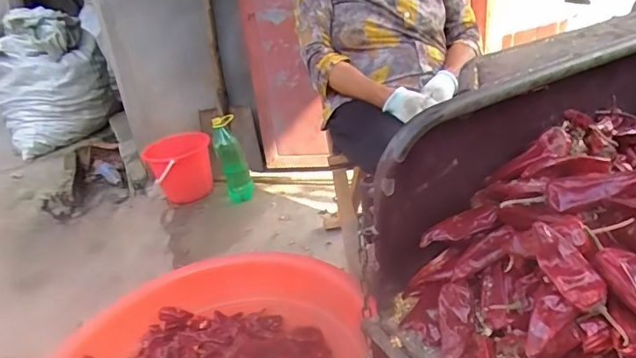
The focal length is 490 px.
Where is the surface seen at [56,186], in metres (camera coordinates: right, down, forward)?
(-1.016, 0.027, 1.905)

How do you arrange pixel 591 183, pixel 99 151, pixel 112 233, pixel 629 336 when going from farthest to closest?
1. pixel 99 151
2. pixel 112 233
3. pixel 591 183
4. pixel 629 336

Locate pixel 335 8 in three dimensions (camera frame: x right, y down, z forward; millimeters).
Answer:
(39, -379, 1091)

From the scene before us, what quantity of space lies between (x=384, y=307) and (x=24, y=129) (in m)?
2.149

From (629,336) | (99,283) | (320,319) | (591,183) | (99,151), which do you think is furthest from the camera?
(99,151)

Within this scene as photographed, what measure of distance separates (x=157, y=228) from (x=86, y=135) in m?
0.980

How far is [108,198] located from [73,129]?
0.480 metres

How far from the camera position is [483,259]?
491mm

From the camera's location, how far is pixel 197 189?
1.859m

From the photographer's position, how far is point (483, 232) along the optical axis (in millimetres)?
504

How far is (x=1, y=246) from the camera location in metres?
1.668

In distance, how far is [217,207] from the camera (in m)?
1.697

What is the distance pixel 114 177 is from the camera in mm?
2148

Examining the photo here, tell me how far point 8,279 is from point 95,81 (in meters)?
1.158

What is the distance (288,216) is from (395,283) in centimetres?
107.8

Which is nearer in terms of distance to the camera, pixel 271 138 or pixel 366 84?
pixel 366 84

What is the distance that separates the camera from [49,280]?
1364mm

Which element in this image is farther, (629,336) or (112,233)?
(112,233)

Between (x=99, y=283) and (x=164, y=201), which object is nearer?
(x=99, y=283)

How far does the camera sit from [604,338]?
0.371 m

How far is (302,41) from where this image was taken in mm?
1119

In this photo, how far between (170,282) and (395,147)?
72.2 centimetres

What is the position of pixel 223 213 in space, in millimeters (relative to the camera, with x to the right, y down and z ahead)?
(-325, 117, 1679)
